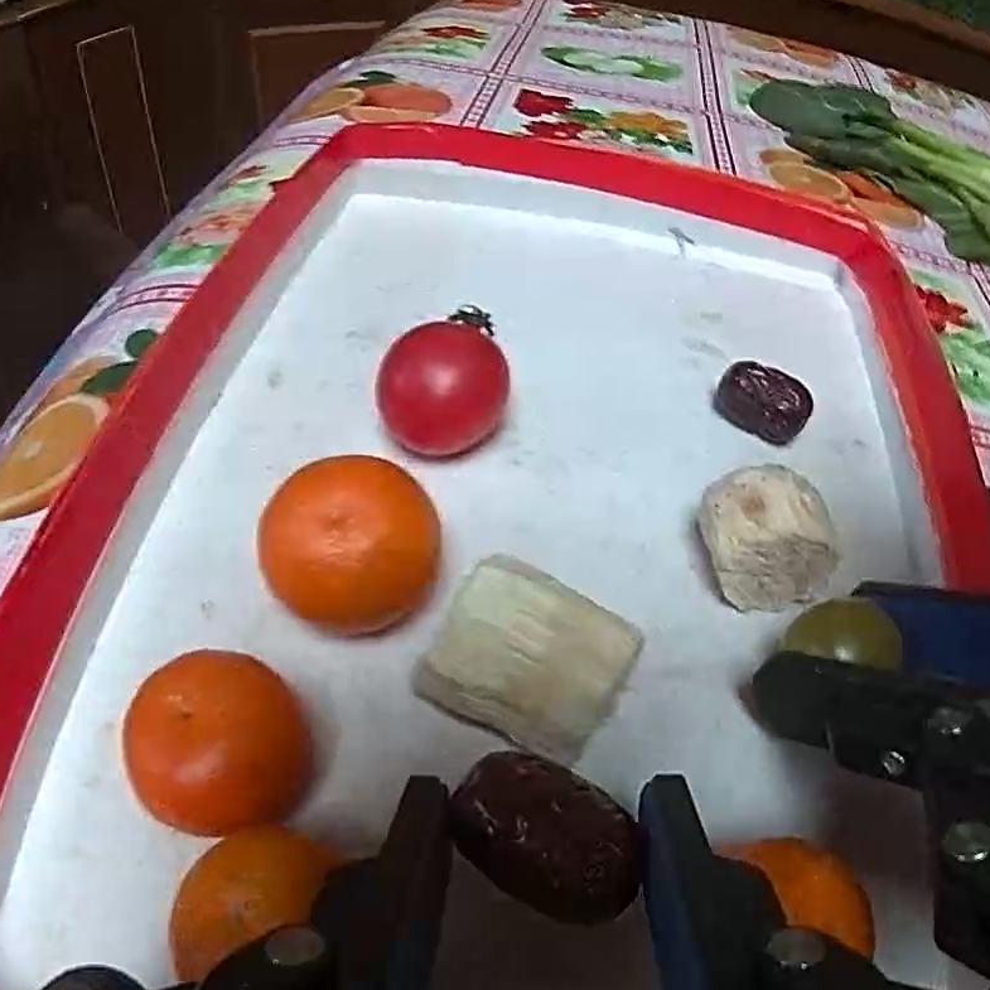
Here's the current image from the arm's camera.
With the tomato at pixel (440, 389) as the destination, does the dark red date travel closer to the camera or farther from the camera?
Farther
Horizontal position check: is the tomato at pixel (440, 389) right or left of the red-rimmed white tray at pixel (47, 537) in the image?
Right
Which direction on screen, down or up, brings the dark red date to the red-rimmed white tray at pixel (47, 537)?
Up
